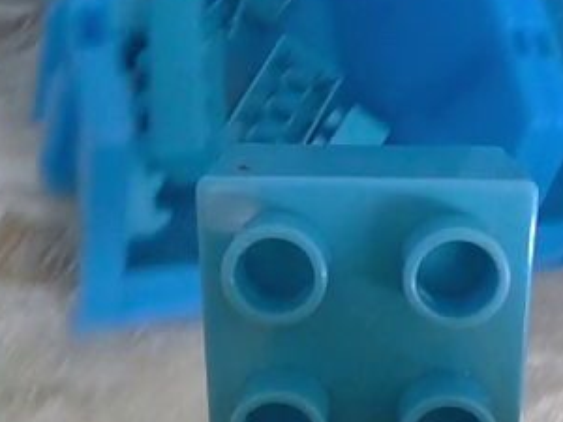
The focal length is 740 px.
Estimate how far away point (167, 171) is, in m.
0.268
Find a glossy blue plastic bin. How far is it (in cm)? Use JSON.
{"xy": [421, 8], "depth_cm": 29.1}
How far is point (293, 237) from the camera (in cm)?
6.4
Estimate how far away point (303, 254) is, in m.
0.068
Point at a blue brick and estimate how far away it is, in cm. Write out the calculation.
Pixel: (366, 271)
Edge pixels: (211, 418), (518, 418)
Size in pixels = 518 - 211 = 307 px
Physical size ~ 3.0 cm
Distance from the camera = focal length * physical size / size in pixels = 740 * 3.0 / 307 = 7.2 cm
